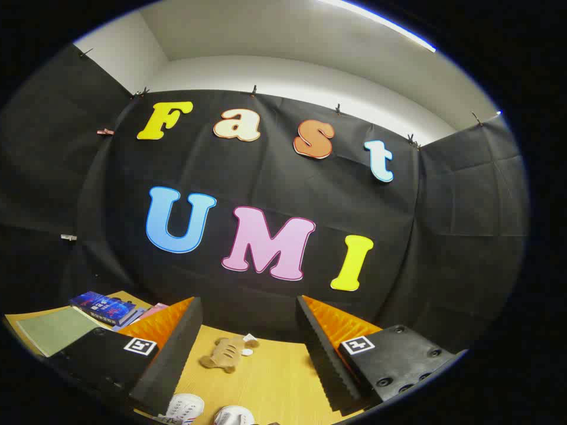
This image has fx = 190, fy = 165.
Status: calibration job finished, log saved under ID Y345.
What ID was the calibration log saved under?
Y345

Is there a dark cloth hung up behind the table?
Yes, a black cloth is hung behind the table.

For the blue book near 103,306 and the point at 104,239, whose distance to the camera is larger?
The point at 104,239 lies farther out.

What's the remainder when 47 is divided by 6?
The remainder is 5, since 6 times 7 is 42.

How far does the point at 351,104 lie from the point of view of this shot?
I'd say 1000 millimeters.

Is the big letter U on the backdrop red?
No, it's blue.

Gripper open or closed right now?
Open.

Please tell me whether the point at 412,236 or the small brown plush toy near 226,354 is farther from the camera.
The point at 412,236.

